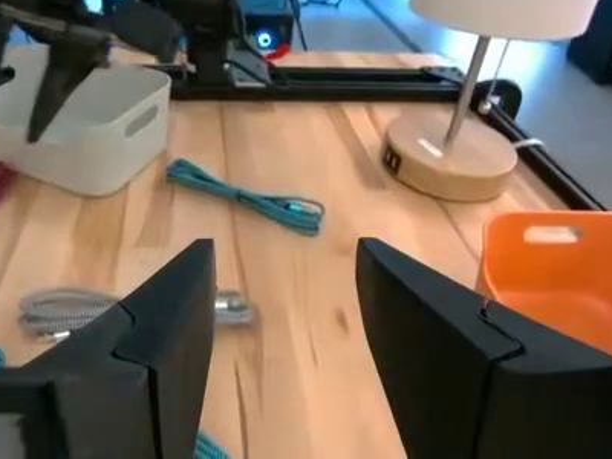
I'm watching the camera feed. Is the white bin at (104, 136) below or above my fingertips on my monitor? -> above
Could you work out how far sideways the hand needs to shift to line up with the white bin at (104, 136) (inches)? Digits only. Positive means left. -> 5.5
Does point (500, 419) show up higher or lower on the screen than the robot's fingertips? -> lower
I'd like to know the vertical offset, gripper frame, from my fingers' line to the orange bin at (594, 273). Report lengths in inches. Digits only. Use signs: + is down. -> 5.9
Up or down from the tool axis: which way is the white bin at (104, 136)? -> down
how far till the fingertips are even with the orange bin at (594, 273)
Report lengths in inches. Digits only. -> 9.6
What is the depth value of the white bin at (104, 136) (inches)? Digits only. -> 17.4
